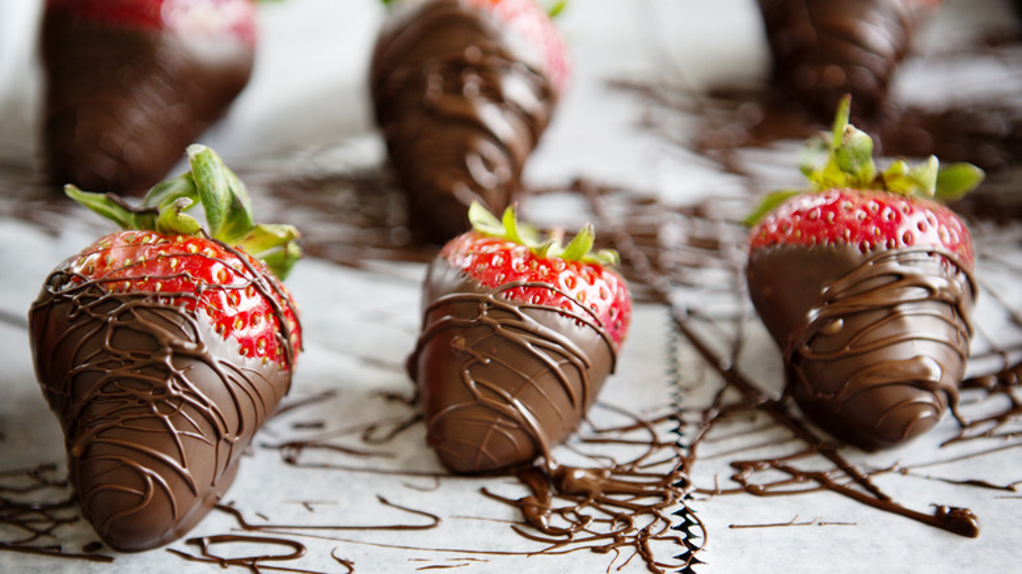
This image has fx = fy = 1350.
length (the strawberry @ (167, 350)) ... 57 mm
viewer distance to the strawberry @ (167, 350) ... 184 mm
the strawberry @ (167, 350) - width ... 37 mm
